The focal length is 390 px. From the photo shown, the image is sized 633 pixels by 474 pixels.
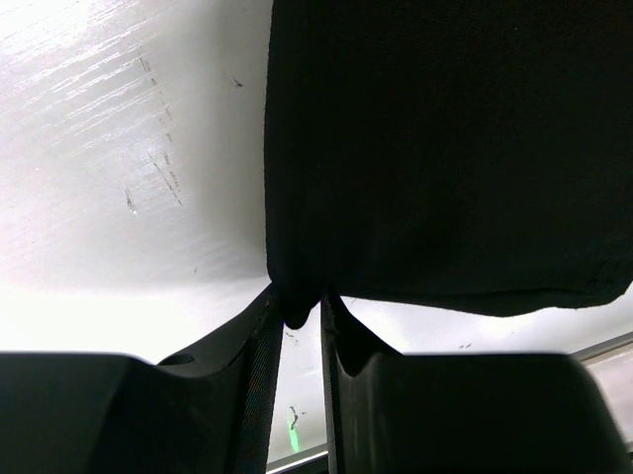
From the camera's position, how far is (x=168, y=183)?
0.118 m

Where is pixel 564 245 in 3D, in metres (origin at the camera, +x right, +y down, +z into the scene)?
(0.108, 0.002, 0.167)

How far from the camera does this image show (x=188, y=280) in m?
0.149

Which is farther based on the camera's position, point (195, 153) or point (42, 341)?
point (42, 341)

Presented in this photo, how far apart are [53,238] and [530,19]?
0.153 meters

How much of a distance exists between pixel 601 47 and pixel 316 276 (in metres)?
0.115

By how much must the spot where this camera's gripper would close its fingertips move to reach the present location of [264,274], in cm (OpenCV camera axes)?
(-1.5, -0.3, 0.6)

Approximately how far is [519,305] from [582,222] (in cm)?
5.2

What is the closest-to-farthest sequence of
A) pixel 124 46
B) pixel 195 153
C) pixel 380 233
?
pixel 124 46 < pixel 195 153 < pixel 380 233

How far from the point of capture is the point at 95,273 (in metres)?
0.136

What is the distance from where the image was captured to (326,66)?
3.95 inches

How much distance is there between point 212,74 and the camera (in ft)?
0.324

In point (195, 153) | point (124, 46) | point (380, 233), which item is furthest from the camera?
point (380, 233)

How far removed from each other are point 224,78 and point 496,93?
0.258ft

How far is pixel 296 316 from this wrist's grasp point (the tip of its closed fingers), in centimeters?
2.2

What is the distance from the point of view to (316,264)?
0.147 metres

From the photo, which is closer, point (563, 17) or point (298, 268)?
point (563, 17)

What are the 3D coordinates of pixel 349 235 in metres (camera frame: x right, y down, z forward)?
(0.012, -0.002, 0.140)

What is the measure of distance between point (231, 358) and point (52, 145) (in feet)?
0.253

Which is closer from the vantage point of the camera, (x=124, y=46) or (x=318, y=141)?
(x=124, y=46)

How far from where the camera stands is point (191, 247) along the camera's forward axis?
0.137 metres

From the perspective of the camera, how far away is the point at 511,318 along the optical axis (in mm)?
231

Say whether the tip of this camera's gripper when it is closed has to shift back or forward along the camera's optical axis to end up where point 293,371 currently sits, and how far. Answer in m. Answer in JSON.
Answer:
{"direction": "forward", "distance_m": 0.068}

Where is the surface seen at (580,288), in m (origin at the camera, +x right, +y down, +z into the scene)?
(0.132, 0.024, 0.193)

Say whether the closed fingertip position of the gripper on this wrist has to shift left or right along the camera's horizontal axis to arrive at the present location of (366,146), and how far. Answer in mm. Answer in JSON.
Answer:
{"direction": "right", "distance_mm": 21}

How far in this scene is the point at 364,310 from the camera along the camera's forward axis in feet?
0.619
